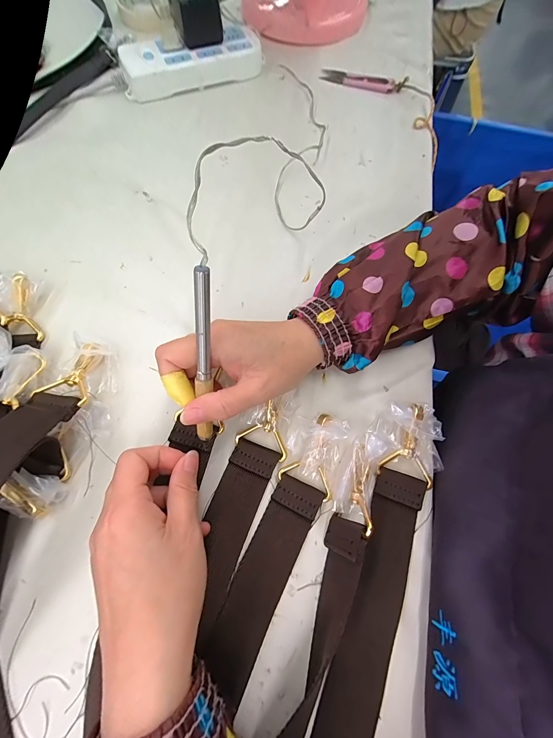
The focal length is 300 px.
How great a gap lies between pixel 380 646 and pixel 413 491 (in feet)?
0.330

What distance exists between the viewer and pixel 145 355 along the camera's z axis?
0.270 meters

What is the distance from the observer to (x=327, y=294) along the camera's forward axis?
9.61 inches

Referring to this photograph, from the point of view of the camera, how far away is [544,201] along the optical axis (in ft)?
0.700

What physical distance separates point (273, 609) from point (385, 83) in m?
0.607

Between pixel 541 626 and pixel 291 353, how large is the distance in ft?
0.645

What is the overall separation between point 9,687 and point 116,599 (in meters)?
0.131

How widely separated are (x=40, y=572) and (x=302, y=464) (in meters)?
0.202

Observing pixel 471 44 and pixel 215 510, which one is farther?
pixel 471 44

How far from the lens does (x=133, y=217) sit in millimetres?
331

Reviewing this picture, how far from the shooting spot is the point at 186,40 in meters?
0.395

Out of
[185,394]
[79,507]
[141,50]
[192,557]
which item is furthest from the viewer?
[141,50]

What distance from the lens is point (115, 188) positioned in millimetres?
341

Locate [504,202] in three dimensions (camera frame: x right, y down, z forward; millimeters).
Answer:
(175, -128, 231)

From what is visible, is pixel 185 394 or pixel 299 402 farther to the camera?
pixel 299 402

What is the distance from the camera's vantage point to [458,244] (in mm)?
239

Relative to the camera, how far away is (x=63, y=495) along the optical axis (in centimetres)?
22.4

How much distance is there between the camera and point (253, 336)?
20.4cm

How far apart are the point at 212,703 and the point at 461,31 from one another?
1554 mm

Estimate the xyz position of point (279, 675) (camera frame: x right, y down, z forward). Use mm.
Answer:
(2, 200, 198)

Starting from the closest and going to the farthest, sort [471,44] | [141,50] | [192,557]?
[192,557] < [141,50] < [471,44]

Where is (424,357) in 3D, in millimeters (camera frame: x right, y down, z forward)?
(136, -11, 277)

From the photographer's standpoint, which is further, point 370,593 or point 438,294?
point 438,294
